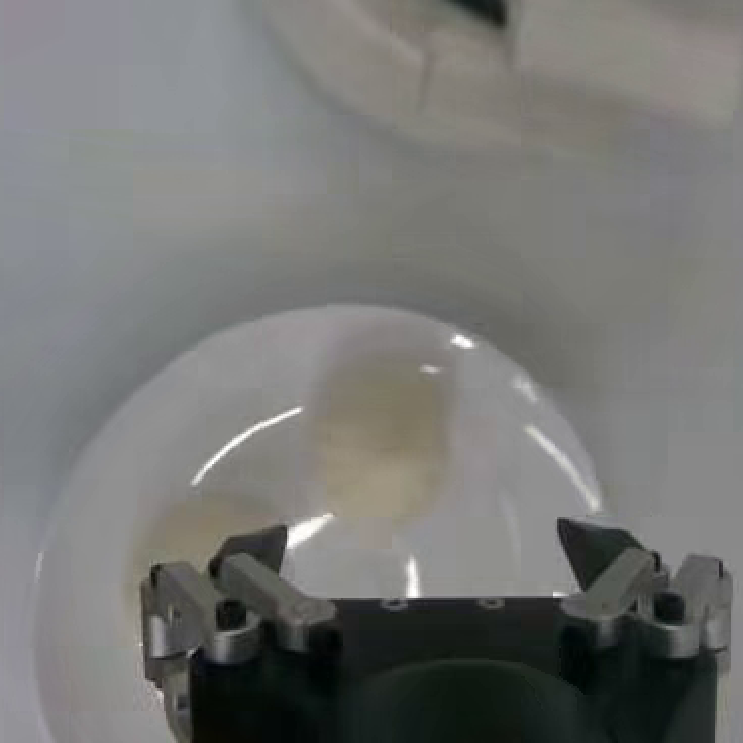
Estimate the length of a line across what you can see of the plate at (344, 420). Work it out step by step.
True size ≈ 28.3 cm
Edges: (37, 596), (550, 402)
Apparent size = √((550 − 37)² + (596 − 402)²) = 548 px
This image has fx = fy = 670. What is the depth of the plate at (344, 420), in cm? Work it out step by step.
Depth = focal length × true size / apparent size = 670 × 28.3 / 548 = 34.6 cm
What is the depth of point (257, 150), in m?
0.36
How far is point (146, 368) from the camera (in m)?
0.34
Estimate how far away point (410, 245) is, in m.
0.38
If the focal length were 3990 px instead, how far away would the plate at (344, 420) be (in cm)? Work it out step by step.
Depth = focal length × true size / apparent size = 3990 × 28.3 / 548 = 206.1 cm
